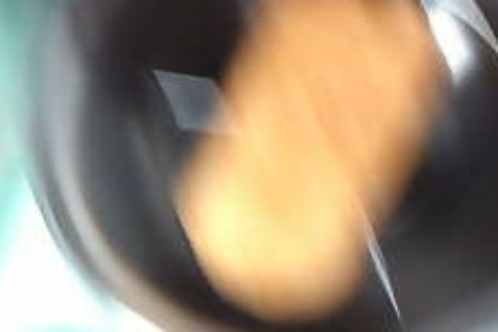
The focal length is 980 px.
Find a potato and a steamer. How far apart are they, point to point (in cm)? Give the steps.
Potato: pixel (306, 160), depth ≈ 24.4 cm
Steamer: pixel (330, 92), depth ≈ 24.5 cm
Offset across the image ≈ 1.8 cm
Depth offset = 24.5 − 24.4 = 0.1 cm
Total distance = √(offset across the image² + depth offset²) = √(1.8² + 0.1²) = 1.8 cm
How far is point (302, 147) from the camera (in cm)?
24.4
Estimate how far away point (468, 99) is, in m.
0.257
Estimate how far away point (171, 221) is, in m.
0.248
